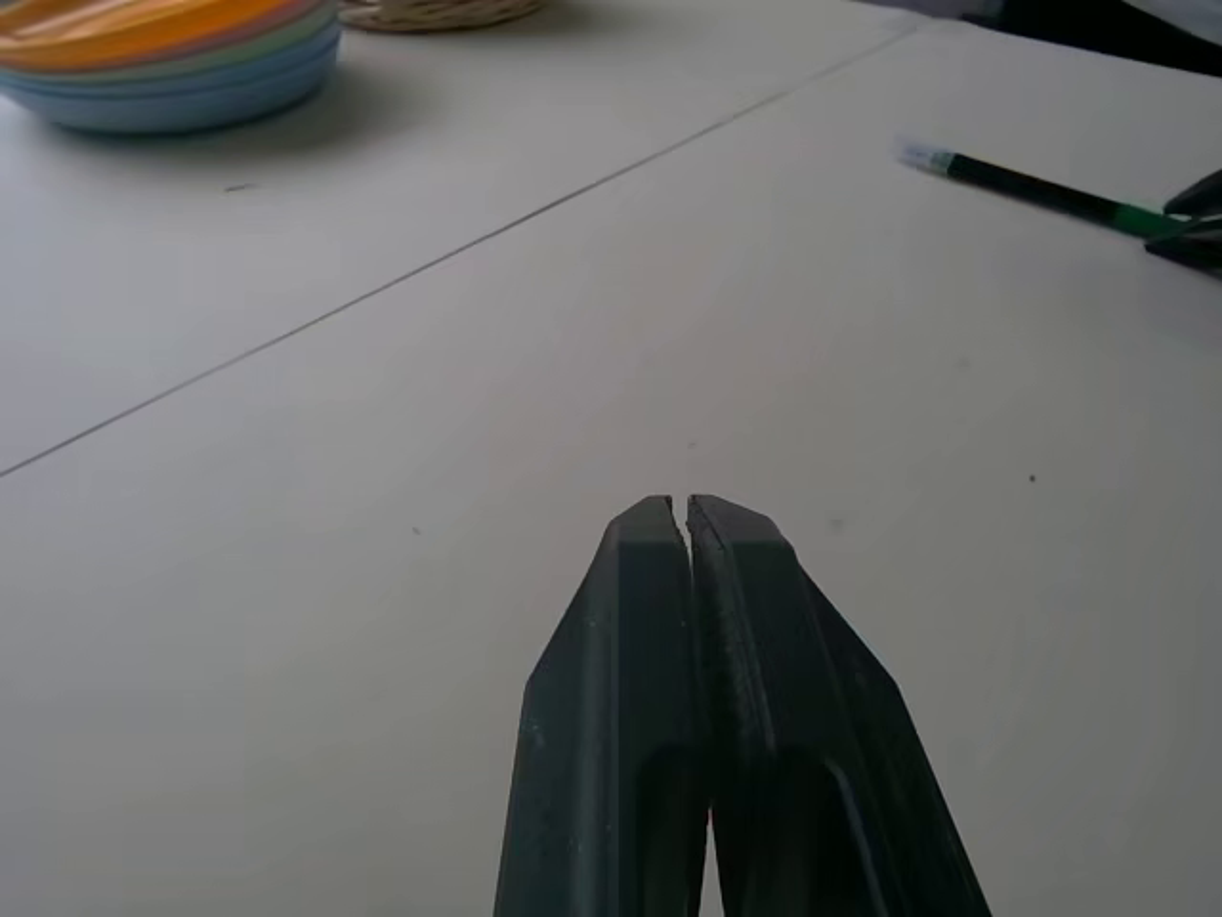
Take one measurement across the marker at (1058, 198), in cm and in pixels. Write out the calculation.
Physical span ≈ 12.2 cm
Endpoints: (899, 151), (1172, 232)
Apparent span = √((1172 − 899)² + (232 − 151)²) = 285 px
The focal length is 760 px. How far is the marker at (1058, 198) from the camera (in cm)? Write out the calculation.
Depth = focal length × physical span ÷ apparent span = 760 × 12.2 ÷ 285 = 32.5 cm
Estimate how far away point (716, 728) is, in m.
0.064
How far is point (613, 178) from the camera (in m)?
0.347
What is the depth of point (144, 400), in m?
0.234
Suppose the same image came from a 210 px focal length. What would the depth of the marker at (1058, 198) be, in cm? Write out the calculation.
Depth = focal length × physical span ÷ apparent span = 210 × 12.2 ÷ 285 = 9.0 cm
